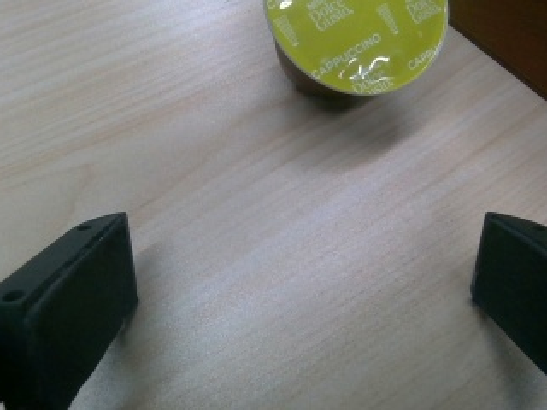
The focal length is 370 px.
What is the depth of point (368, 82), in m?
0.102
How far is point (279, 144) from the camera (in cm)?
12.5
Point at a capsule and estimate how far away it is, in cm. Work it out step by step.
Pixel: (356, 40)
Edge pixels: (277, 52), (438, 52)
Apparent size = 438 - 277 = 161 px
Real size ≈ 4.6 cm
Distance from the camera = focal length × real size / apparent size = 370 × 4.6 / 161 = 10.6 cm
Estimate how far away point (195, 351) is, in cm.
9.7
